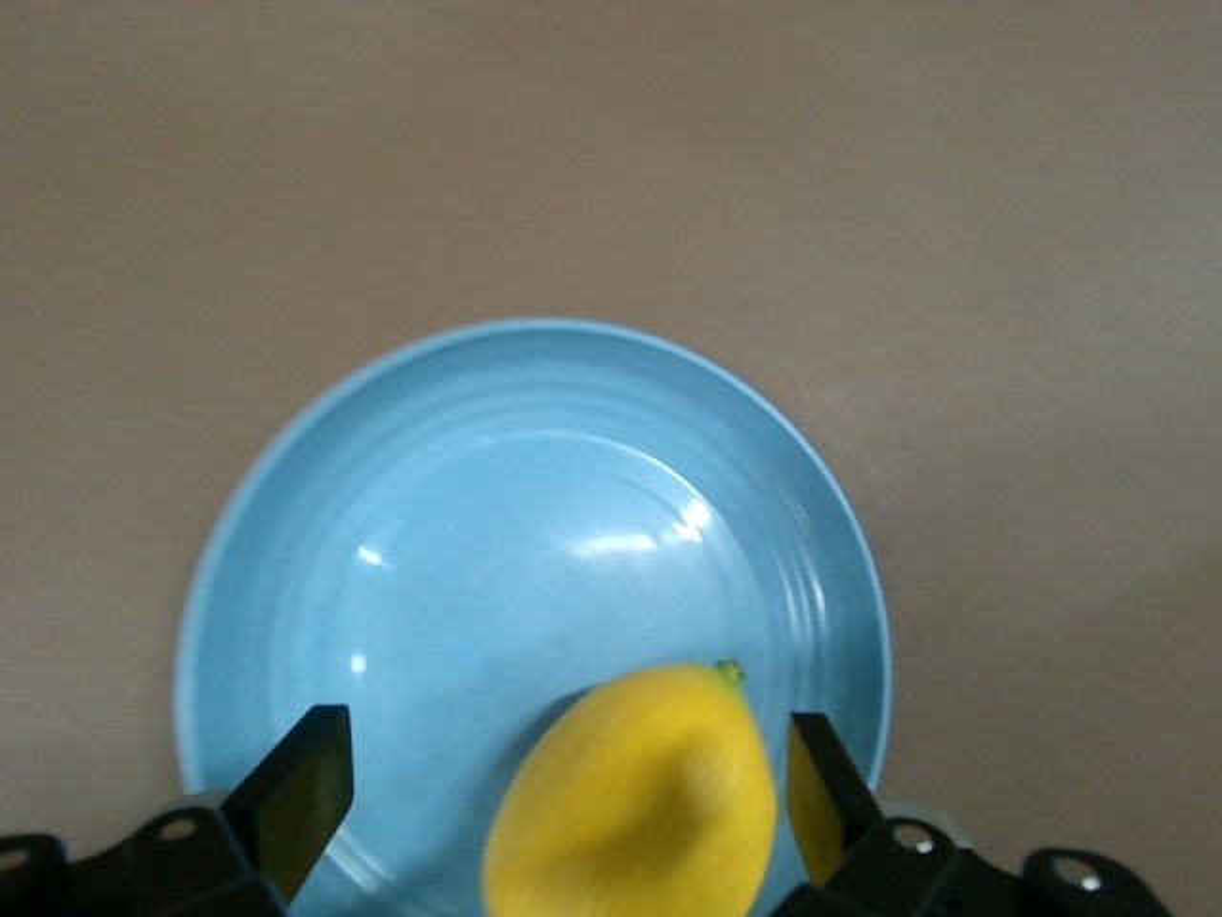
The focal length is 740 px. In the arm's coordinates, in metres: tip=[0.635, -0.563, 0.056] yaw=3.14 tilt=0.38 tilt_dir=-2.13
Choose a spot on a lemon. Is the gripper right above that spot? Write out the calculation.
Lemon: pixel (638, 812)
Where the gripper would land: (562, 739)
Gap right in the image: about 0.015 m
Gap up in the image: about -0.014 m
Image right, in the arm's axes = (cos(yaw), sin(yaw)) = (cos(3.14), sin(3.14)) = (-1.000, 0.002)
Image up, in the arm's axes = (-sin(yaw), cos(yaw)) = (-0.002, -1.000)
Move = gap right * image right + gap up * image up = 0.015 * (-1.000, 0.002) + (-0.014) * (-0.002, -1.000) = (-0.015, 0.014) m
Goal = tip + move = (0.635, -0.563) + (-0.015, 0.014) = (0.620, -0.549) m
Length of the move = sqrt((-0.015)^2 + 0.014^2) = 0.021 m
Lined up (within 0.02 m)? 0.021 >= 0.02, so no
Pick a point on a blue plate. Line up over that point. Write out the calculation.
Blue plate: pixel (527, 511)
Where the gripper would land: (562, 739)
Gap right in the image: about -0.005 m
Gap up in the image: about 0.062 m
Image right, in the arm's axes = (cos(yaw), sin(yaw)) = (cos(3.14), sin(3.14)) = (-1.000, 0.002)
Image up, in the arm's axes = (-sin(yaw), cos(yaw)) = (-0.002, -1.000)
Move = gap right * image right + gap up * image up = -0.005 * (-1.000, 0.002) + 0.062 * (-0.002, -1.000) = (0.005, -0.062) m
Goal = tip + move = (0.635, -0.563) + (0.005, -0.062) = (0.640, -0.625) m
Length of the move = sqrt(0.005^2 + (-0.062)^2) = 0.062 m
Lined up already (within 0.02 m)? 0.062 >= 0.02, so no
